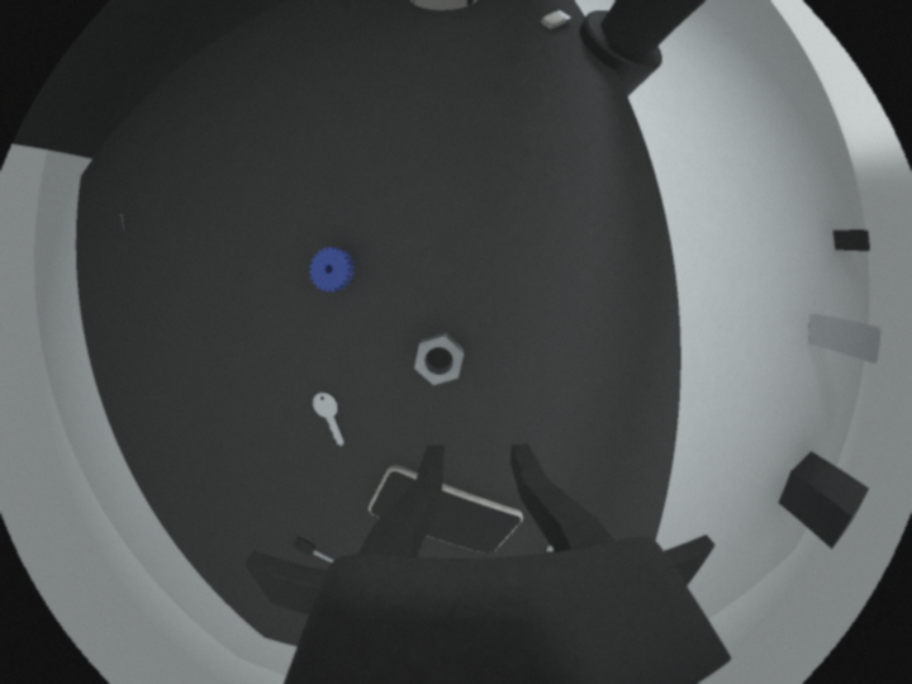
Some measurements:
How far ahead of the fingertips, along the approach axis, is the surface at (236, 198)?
About 4.2 inches, forward only.
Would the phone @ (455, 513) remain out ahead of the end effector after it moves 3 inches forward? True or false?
true
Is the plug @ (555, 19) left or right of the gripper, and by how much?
3.4 inches to the right, roughly.
